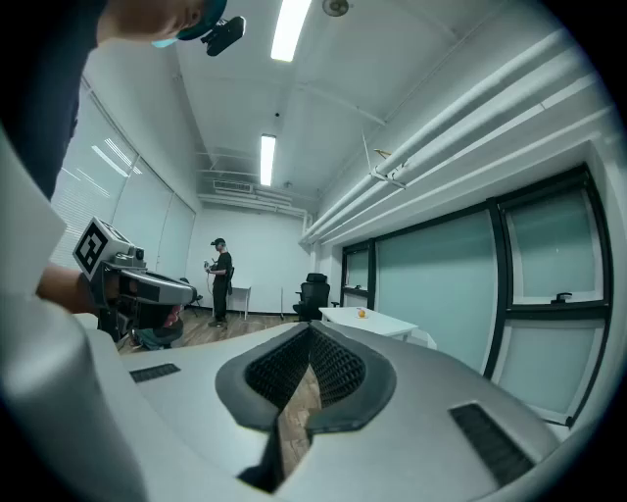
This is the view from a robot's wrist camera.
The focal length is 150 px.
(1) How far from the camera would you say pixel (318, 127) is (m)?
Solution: 2.00
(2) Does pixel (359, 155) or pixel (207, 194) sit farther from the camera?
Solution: pixel (207, 194)
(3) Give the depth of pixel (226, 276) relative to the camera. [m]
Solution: 2.56
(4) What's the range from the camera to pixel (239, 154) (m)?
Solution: 2.60
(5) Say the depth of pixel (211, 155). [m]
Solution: 2.51
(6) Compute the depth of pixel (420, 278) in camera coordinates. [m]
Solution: 1.49
